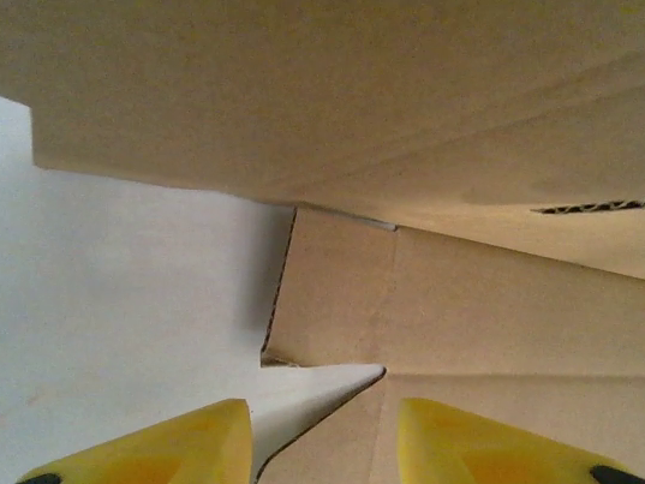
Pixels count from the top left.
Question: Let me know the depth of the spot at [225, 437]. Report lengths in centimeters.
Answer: 7.5 cm.

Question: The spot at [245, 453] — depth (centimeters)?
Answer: 9.0 cm.

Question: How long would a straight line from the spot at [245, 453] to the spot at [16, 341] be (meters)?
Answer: 0.060 m.

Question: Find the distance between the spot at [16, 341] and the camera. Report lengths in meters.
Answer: 0.106 m.

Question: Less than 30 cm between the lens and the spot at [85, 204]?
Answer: Yes.

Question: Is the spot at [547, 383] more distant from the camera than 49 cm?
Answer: No.

